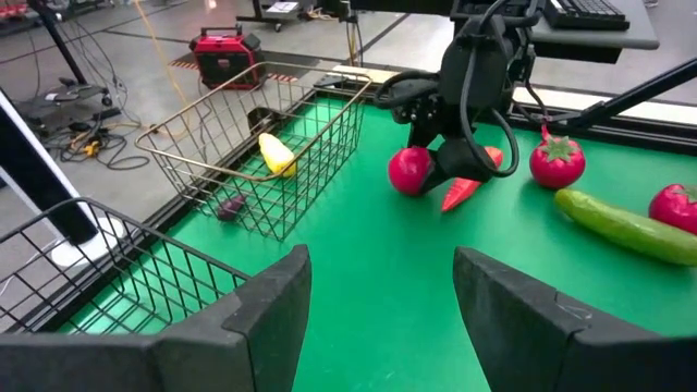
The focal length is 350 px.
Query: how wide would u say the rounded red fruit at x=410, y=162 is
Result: about 5.5 cm
